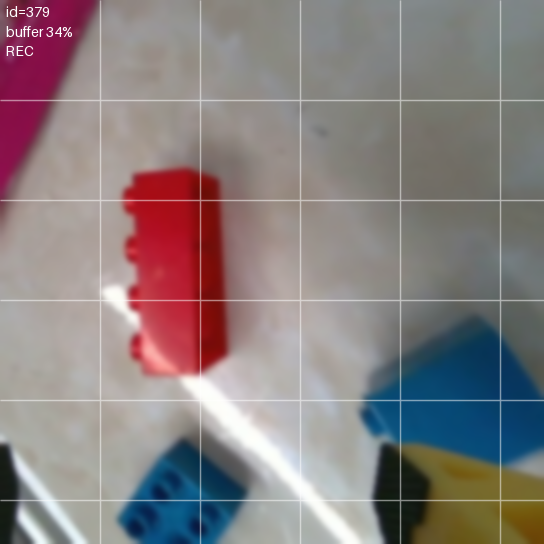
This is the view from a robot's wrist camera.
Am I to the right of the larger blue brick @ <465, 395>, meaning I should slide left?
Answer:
no
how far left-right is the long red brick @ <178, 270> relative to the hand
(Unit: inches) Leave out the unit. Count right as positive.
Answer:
-0.2
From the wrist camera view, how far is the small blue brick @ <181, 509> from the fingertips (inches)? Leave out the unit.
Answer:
4.0
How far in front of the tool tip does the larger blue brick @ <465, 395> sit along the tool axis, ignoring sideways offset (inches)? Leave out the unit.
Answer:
1.8
